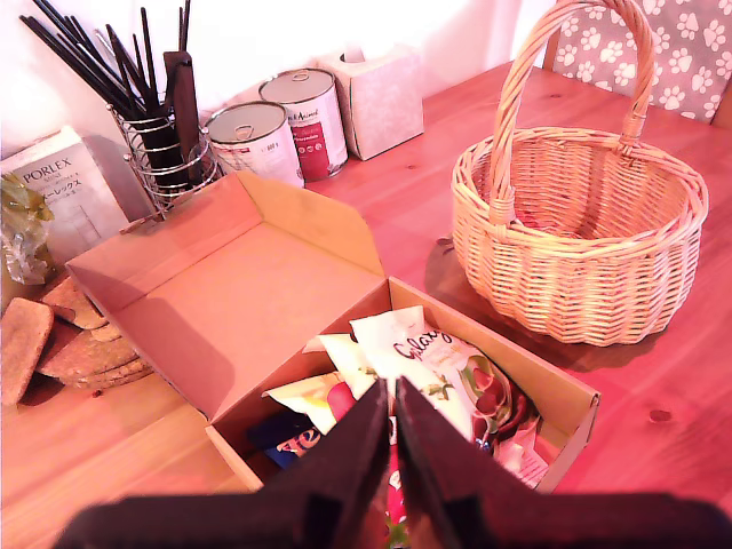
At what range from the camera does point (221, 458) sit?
44.9 cm

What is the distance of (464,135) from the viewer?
0.853 meters

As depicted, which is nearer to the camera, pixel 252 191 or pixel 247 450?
pixel 247 450

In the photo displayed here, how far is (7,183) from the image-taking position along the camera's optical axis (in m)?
0.515

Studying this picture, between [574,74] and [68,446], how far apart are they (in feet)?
3.061

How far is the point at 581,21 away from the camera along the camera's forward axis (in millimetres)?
856

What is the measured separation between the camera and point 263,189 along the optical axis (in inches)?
23.02

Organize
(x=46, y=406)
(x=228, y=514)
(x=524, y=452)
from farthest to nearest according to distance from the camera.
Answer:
(x=46, y=406)
(x=524, y=452)
(x=228, y=514)

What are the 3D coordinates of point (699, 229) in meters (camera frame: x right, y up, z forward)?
(0.256, 0.041, 0.409)

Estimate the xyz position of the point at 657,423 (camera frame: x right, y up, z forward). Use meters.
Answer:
(0.227, -0.115, 0.418)

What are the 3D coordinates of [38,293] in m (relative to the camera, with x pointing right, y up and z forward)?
(-0.372, -0.014, 0.576)

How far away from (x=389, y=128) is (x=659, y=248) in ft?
1.651

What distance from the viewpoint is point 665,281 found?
1.311 feet

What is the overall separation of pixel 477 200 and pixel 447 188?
0.310m

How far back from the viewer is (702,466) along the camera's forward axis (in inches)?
15.22

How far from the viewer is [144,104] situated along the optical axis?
575 mm

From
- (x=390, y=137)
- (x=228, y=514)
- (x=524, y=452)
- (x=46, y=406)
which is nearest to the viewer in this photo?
(x=228, y=514)

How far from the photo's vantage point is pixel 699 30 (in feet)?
2.260

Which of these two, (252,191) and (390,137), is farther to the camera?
(390,137)

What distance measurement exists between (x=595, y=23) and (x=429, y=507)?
3.095 feet

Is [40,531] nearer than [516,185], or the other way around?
[40,531]

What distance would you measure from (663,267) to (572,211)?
0.517 ft

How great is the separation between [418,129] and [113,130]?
0.446 m
